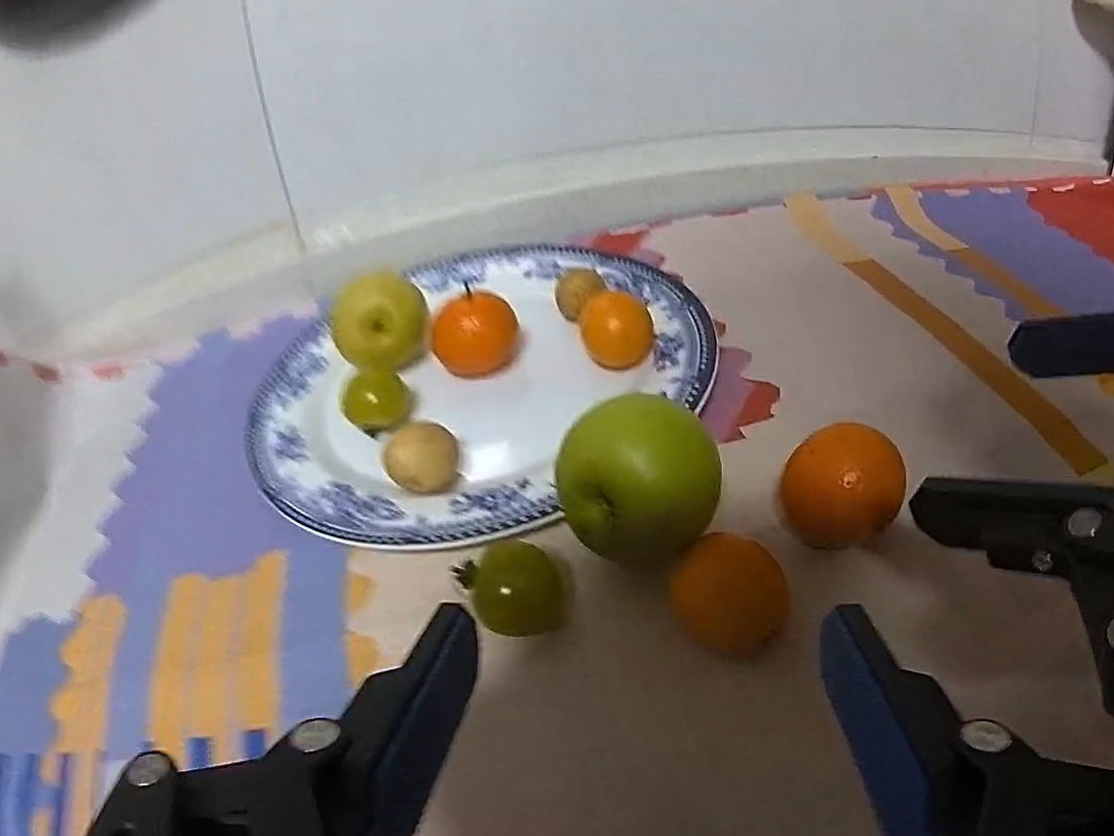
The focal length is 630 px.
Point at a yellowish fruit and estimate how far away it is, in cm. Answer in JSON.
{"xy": [421, 456], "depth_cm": 21.1}
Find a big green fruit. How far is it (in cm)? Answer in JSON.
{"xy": [636, 470], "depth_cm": 16.6}
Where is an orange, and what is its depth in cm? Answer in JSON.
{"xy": [845, 474], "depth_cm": 18.0}
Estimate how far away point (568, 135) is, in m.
0.34
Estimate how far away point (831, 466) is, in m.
0.18
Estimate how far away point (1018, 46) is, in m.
0.37
